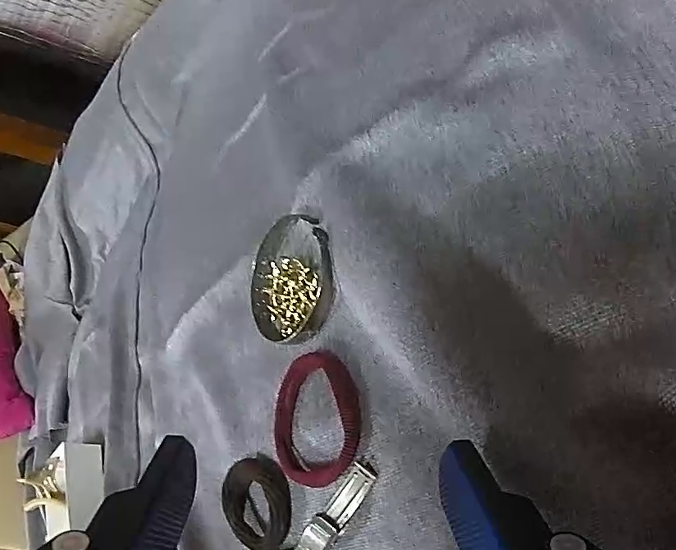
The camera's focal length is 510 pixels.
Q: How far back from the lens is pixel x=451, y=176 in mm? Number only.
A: 179
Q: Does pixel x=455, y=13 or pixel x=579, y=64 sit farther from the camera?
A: pixel x=455, y=13
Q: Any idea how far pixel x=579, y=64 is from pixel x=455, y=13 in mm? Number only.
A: 74
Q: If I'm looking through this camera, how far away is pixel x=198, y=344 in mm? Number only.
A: 319
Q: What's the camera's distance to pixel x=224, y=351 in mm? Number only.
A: 287
